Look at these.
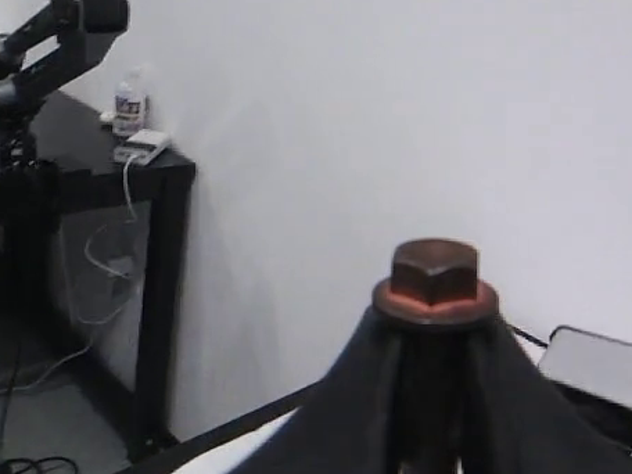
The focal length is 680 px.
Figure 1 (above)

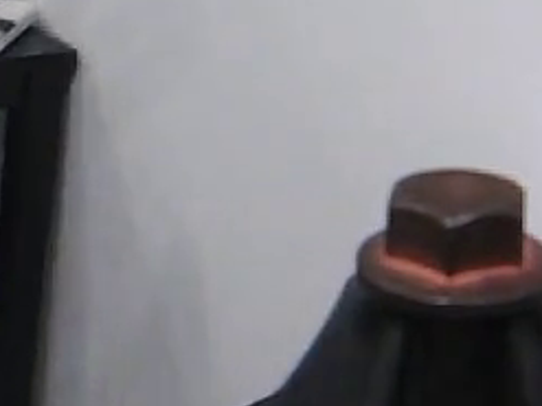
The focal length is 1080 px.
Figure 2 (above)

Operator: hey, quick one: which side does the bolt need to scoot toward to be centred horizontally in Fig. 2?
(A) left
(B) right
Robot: A
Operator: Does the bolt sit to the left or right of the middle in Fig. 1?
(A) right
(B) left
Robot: A
